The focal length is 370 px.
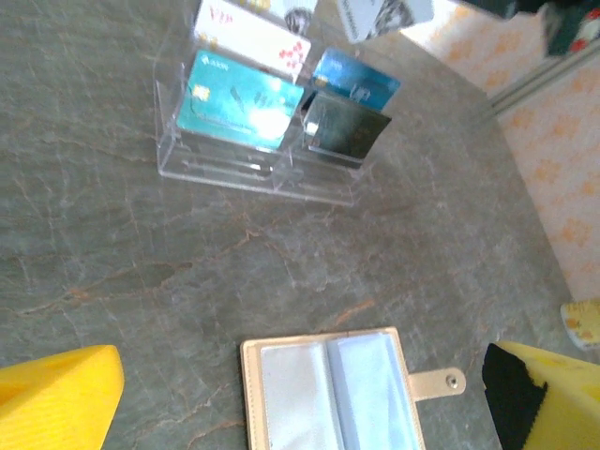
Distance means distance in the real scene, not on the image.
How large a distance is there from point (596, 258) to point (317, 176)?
625 mm

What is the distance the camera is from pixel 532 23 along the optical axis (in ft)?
2.281

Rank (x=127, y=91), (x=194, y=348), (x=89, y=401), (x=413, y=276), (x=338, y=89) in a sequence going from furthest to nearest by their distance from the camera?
(x=413, y=276), (x=338, y=89), (x=127, y=91), (x=194, y=348), (x=89, y=401)

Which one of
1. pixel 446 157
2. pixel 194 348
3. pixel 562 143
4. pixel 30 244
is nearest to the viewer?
pixel 30 244

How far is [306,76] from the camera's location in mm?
291

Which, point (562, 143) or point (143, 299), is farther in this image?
point (562, 143)

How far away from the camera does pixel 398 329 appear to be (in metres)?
0.346

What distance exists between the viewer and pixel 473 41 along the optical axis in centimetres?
71.6

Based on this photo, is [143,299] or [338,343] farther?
[338,343]

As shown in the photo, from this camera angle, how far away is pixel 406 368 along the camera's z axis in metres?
0.323

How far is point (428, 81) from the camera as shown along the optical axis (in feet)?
2.148

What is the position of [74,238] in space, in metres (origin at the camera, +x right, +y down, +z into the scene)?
(-0.128, 0.007, 0.213)

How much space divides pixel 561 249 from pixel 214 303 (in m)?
0.741

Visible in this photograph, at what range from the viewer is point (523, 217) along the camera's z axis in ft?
2.171

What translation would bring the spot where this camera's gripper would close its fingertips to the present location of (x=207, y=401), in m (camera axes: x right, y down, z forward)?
(-0.054, 0.071, 0.127)

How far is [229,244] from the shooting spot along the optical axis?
0.273 meters

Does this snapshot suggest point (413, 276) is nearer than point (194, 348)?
No

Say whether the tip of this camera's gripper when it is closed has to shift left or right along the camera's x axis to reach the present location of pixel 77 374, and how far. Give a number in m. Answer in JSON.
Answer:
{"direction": "left", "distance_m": 0.048}

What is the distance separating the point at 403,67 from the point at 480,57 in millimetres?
262

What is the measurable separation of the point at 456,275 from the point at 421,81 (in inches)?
14.28

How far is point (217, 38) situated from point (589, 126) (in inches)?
31.23

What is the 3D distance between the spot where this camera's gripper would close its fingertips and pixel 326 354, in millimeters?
199

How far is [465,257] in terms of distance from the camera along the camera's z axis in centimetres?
47.6

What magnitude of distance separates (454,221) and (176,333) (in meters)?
0.402

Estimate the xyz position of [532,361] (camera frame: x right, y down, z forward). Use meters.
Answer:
(0.050, 0.028, 0.077)

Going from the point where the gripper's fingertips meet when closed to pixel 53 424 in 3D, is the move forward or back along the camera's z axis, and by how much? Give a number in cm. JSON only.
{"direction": "back", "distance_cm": 2.3}

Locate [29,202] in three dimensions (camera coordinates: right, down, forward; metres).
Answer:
(-0.150, -0.013, 0.206)
